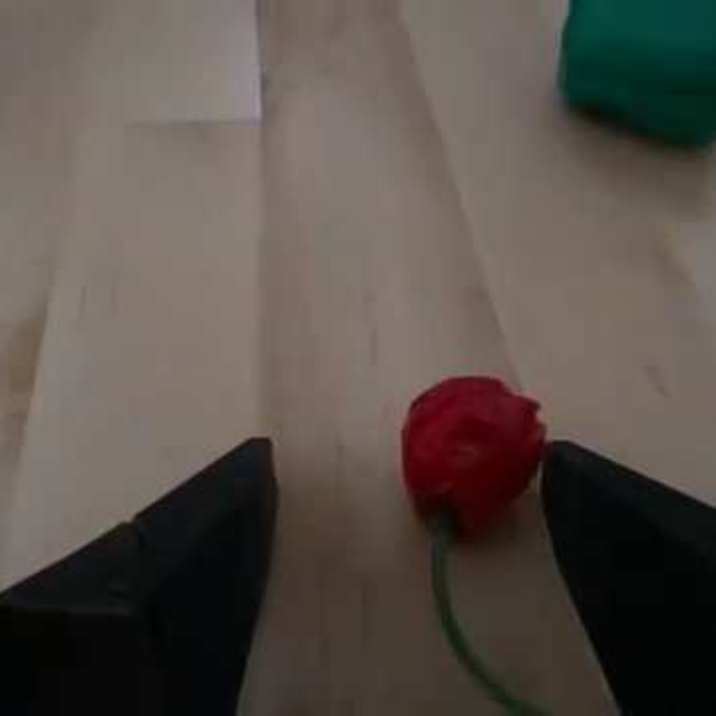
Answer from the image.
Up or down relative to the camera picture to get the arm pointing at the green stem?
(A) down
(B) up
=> A
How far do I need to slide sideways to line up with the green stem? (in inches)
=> Right by 0.4 inches
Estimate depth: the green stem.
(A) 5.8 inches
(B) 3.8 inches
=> B
